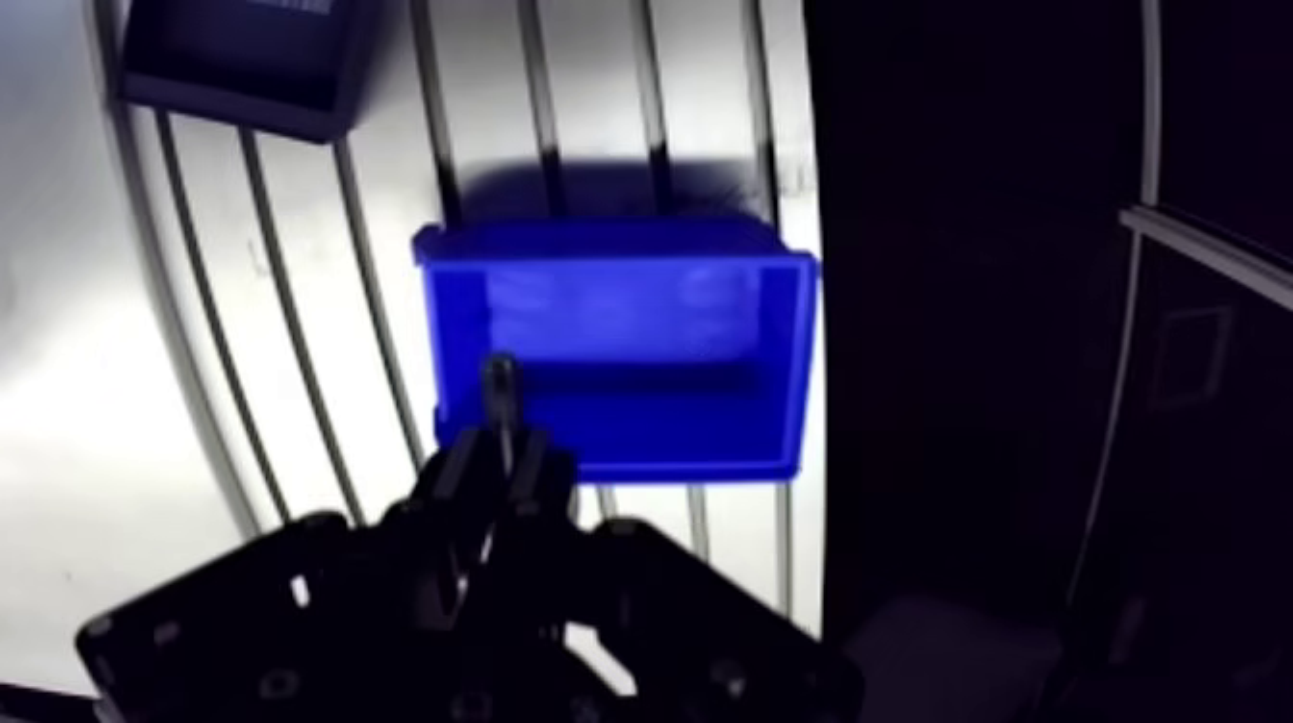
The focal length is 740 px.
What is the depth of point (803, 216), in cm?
34.5
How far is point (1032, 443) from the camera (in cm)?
151.2
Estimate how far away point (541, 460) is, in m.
0.16
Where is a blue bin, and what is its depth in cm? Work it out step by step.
Pixel: (649, 312)
Edge pixels: (435, 354), (810, 348)
Span in pixels = √((810 - 435)² + (354 - 348)²) = 375 px
Actual span ≈ 16.9 cm
Distance = focal length × actual span / span in pixels = 740 × 16.9 / 375 = 33.3 cm
